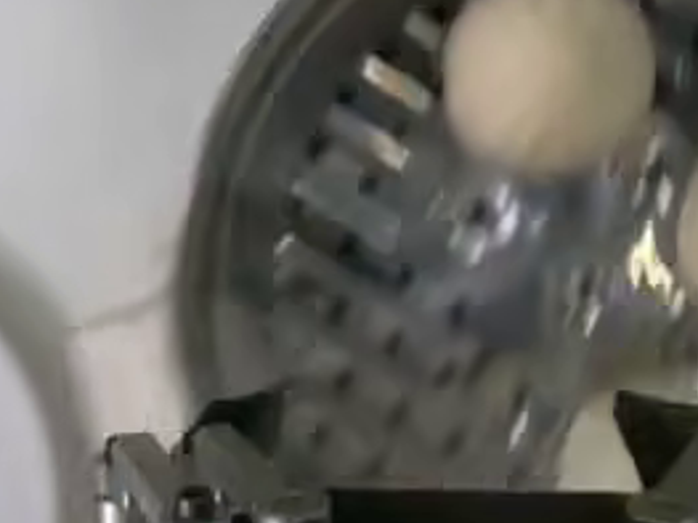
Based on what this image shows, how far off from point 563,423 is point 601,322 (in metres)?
0.04

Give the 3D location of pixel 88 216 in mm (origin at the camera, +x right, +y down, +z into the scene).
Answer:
(-137, -25, 471)

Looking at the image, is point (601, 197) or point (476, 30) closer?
point (476, 30)

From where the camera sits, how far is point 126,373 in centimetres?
28.0

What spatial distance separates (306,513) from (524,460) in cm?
21.3

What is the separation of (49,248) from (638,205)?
0.31 metres

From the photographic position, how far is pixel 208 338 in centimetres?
27.8

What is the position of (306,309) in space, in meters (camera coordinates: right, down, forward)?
(-0.015, 0.018, 0.337)

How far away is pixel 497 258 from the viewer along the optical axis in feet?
1.09

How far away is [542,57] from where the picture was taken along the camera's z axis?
0.902 feet

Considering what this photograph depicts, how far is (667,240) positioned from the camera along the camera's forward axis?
1.086 feet

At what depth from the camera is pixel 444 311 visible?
0.34 meters

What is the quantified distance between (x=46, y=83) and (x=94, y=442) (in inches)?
7.60

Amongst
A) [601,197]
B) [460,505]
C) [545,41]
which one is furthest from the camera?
[601,197]

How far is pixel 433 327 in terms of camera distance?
1.108 feet

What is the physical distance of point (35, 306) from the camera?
47.6cm

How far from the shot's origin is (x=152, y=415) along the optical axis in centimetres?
28.0

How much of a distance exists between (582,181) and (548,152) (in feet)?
0.14

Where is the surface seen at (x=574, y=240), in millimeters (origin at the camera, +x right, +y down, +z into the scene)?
(88, -8, 331)

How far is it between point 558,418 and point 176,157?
245 millimetres

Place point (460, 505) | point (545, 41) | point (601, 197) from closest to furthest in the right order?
point (460, 505)
point (545, 41)
point (601, 197)

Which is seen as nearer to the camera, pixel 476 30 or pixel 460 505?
pixel 460 505

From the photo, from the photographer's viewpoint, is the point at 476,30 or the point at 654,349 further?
the point at 654,349
